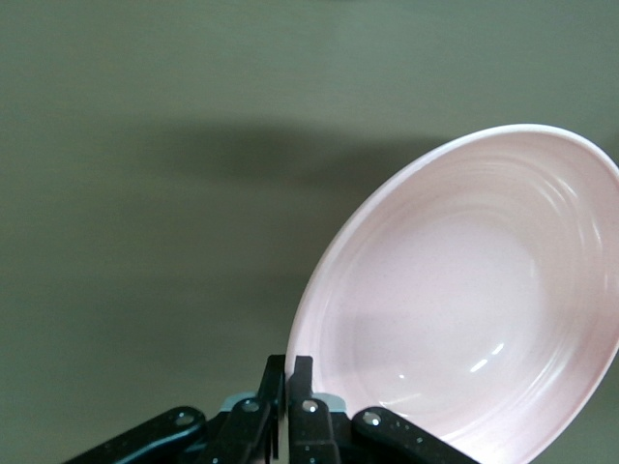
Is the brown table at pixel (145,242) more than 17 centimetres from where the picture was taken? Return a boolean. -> True
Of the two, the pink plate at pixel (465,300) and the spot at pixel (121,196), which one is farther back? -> The spot at pixel (121,196) is more distant.
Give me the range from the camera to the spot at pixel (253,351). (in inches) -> It's roughly 11.4 inches from the lens.
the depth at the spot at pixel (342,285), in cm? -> Around 15.0 centimetres.
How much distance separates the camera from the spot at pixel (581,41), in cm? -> The spot at pixel (581,41) sits about 22.1 centimetres away.
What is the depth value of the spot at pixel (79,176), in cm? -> Looks like 23.4 centimetres.
